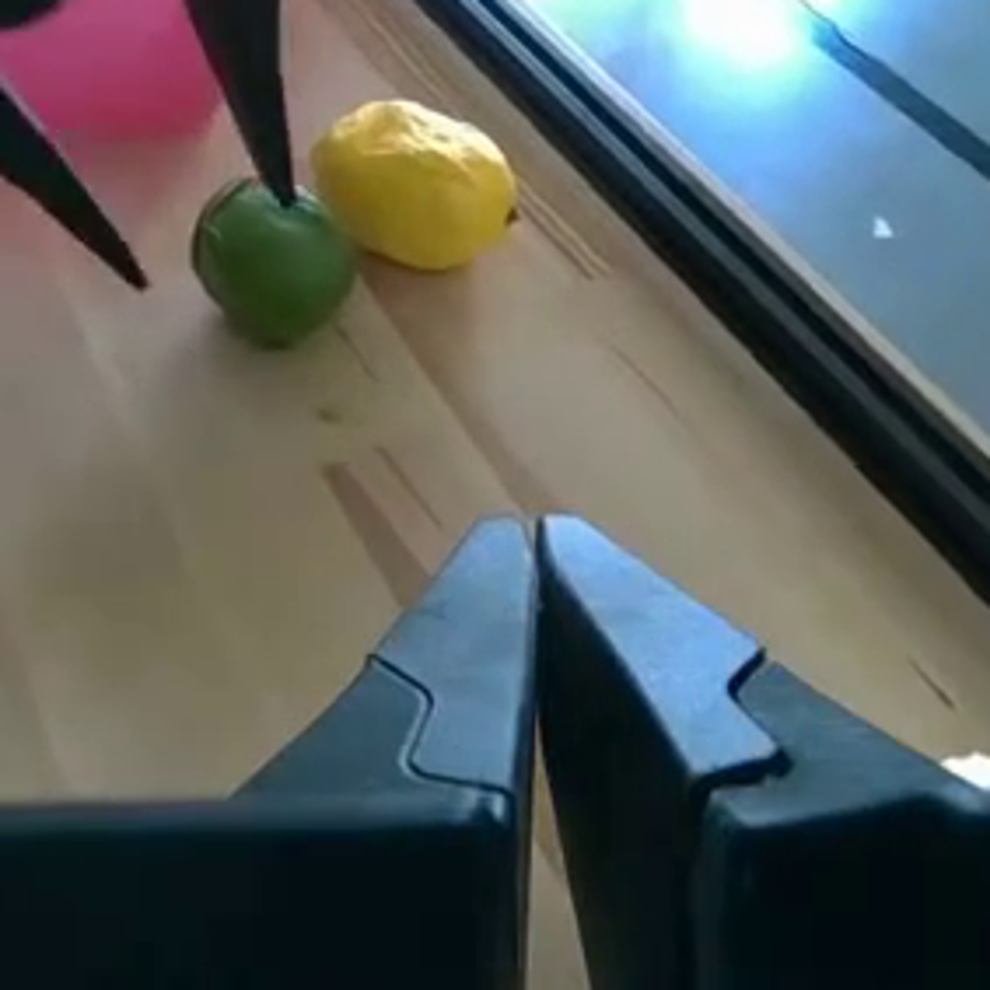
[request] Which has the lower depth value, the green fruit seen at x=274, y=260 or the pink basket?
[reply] The green fruit.
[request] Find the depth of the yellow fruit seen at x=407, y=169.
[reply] Approx. 34.6 cm.
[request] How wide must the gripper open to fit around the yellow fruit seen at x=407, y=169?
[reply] Approx. 6.5 cm.
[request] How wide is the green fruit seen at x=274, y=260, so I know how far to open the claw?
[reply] Approx. 4.1 cm.
